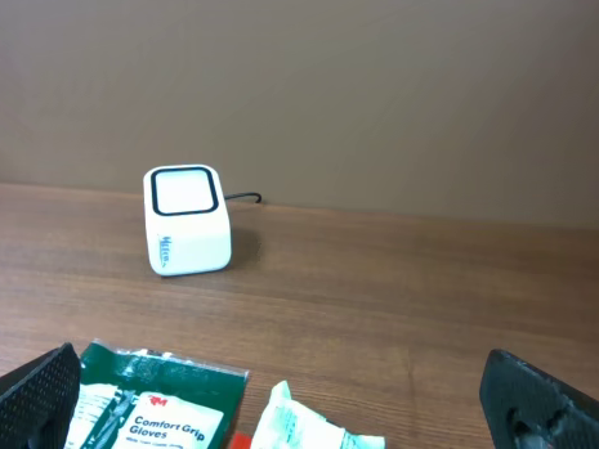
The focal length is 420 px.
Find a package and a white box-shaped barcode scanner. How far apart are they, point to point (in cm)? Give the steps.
Package: at (160, 399), depth ≈ 29.5 cm
White box-shaped barcode scanner: at (186, 210), depth ≈ 45.4 cm
Gap across the image ≈ 13.8 cm
Depth gap = 45.4 − 29.5 = 15.9 cm
Distance = √(gap across the image² + depth gap²) = √(13.8² + 15.9²) = 21.1 cm
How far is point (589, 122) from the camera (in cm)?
52.9
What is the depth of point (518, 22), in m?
0.49
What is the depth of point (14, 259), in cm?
47.4
